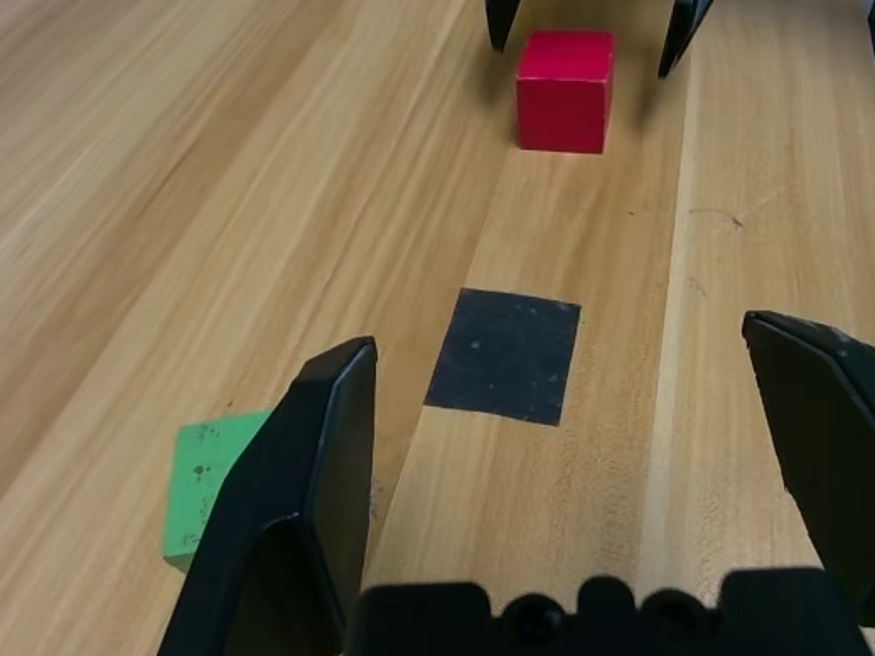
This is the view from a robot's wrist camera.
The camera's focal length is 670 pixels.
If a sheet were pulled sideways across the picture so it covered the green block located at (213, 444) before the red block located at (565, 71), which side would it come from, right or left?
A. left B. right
A. left
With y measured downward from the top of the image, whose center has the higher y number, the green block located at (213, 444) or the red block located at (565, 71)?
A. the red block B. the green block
B. the green block
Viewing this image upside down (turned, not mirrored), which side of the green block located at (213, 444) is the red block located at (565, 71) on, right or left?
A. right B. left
B. left
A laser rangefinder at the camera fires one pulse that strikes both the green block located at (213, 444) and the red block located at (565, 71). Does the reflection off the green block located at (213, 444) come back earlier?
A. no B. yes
B. yes
